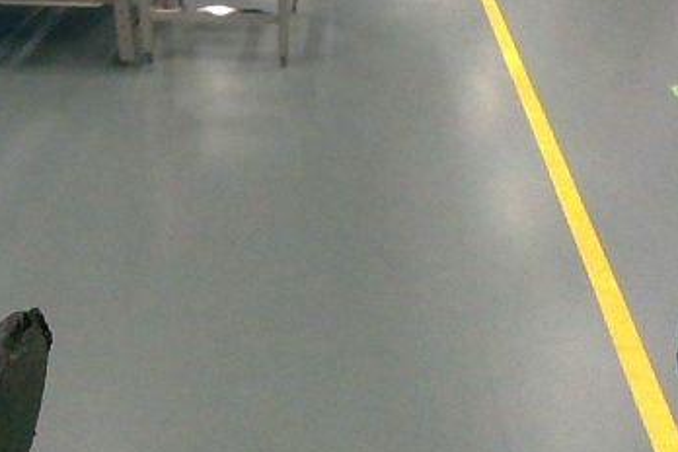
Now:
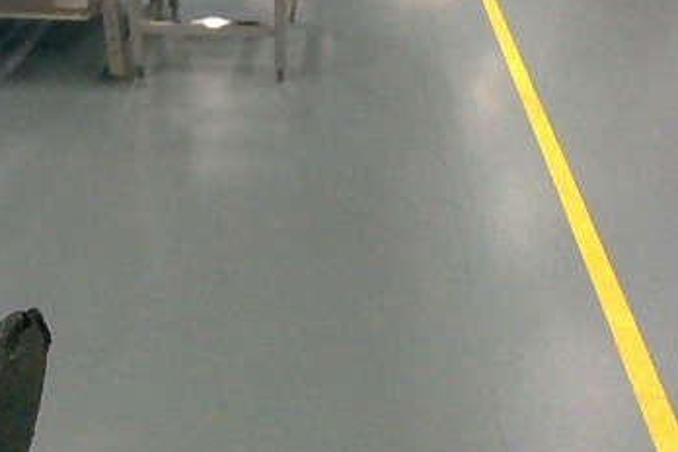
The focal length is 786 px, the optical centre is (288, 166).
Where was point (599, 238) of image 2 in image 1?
[585, 209]
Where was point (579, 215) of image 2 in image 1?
[567, 189]
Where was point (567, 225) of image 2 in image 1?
[556, 197]
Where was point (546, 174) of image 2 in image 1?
[537, 152]
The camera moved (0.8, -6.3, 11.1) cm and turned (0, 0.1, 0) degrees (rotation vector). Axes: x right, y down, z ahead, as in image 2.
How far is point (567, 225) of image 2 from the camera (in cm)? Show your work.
In image 1: (556, 197)
Lens distortion: small
Without the rotation = (556, 197) rotated by (0, -0.1, 0) degrees = (554, 197)
Parallax in y = 197 - 225 = -28 px
Pixels from centre = 197 - 166 = 31 px
Depth = (focal length · move down - pixels from centre · move ahead) / parallax = (786 · (-6.3) - 31 · 11.1) / (-28) = (-4951.8 - 344.1) / (-28) = -5295.9 / (-28) = 189.1 cm
